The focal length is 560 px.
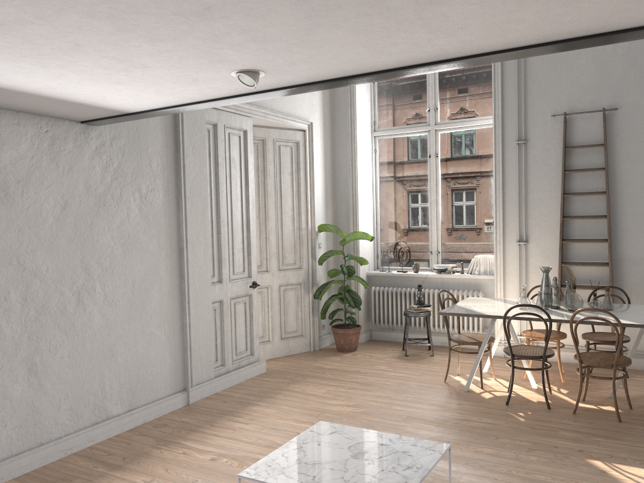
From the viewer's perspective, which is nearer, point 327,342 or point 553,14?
point 553,14

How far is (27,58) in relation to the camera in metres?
2.61

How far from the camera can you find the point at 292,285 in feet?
22.9

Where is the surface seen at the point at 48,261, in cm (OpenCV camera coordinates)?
(-195, 11, 398)

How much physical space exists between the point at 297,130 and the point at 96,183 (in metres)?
3.17

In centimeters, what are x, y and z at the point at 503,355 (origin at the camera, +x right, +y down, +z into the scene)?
(215, 130, 661)

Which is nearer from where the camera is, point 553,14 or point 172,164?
point 553,14

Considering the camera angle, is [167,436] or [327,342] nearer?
[167,436]

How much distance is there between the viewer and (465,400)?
5090 millimetres

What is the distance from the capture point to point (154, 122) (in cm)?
484

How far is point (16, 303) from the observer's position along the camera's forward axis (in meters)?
3.77

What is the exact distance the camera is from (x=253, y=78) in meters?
2.92

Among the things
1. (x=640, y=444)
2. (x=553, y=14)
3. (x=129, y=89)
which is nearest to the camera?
(x=553, y=14)

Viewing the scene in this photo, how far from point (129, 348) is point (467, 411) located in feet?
9.53

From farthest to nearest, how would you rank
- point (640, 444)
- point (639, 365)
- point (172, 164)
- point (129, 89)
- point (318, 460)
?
1. point (639, 365)
2. point (172, 164)
3. point (640, 444)
4. point (129, 89)
5. point (318, 460)

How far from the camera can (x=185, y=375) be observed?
16.9 ft

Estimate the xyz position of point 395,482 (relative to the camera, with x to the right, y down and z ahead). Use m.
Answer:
(0.36, 1.14, 2.71)

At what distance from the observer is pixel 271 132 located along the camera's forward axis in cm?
673

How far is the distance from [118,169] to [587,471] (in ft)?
13.3

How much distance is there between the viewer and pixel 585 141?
6.10 metres

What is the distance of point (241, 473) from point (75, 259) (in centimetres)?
223

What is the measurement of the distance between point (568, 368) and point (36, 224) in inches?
211

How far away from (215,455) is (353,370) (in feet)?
8.11
